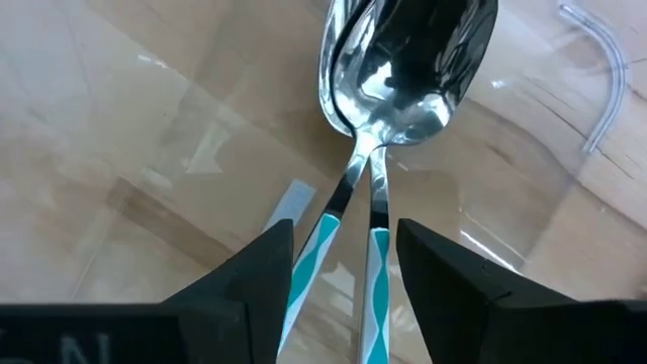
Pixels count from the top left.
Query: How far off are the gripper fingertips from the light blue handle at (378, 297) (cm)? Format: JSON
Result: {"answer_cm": 2.2}
